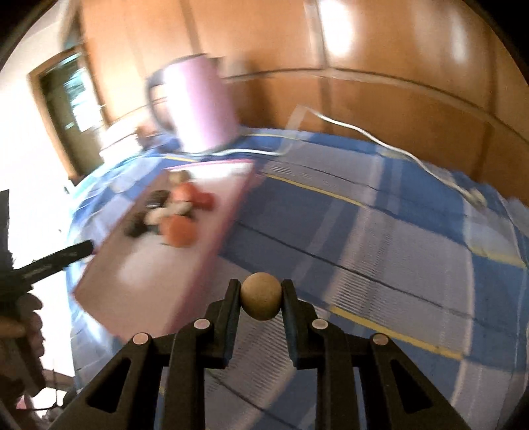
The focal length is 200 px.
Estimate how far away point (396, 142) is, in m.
0.339
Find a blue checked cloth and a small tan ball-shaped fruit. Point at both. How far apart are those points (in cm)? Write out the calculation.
Blue checked cloth: at (380, 232), depth ≈ 21.6 cm
Small tan ball-shaped fruit: at (260, 300), depth ≈ 10.2 cm
Difference across the image ≈ 15.0 cm
Depth difference = 21.6 − 10.2 = 11.4 cm
Distance = √(difference across the image² + depth difference²) = √(15.0² + 11.4²) = 18.8 cm
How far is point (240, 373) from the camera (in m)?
0.135
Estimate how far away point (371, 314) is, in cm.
15.4
